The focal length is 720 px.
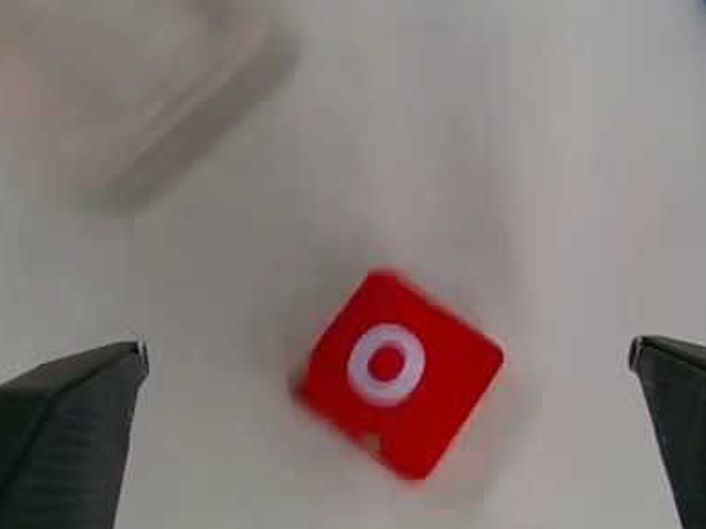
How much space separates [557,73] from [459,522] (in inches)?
4.68

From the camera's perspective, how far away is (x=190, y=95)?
7.13 inches

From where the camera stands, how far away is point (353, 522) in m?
0.149

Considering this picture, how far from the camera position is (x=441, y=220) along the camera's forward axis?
175mm

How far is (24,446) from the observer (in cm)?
6.7

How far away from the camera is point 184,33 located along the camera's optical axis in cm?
18.6

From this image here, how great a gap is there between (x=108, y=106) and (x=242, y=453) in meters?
0.091

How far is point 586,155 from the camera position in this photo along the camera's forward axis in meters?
0.185

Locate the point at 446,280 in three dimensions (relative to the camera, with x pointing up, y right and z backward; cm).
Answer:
(-0.4, 2.2, -16.8)

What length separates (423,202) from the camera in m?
0.176

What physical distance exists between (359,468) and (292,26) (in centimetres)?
11.4

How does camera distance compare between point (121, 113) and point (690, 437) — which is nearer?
point (690, 437)

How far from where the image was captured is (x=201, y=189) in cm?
17.3

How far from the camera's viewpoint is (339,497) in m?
0.150

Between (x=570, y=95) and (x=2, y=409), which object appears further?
(x=570, y=95)

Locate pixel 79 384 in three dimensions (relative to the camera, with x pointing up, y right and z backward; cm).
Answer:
(-1.3, -3.1, -7.9)

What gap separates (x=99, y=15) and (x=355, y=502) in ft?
0.446

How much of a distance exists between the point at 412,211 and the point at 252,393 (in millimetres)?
58

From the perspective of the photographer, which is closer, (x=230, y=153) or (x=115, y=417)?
(x=115, y=417)

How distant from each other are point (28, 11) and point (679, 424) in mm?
176

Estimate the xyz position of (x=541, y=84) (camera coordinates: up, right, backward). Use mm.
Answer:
(48, 50, -192)
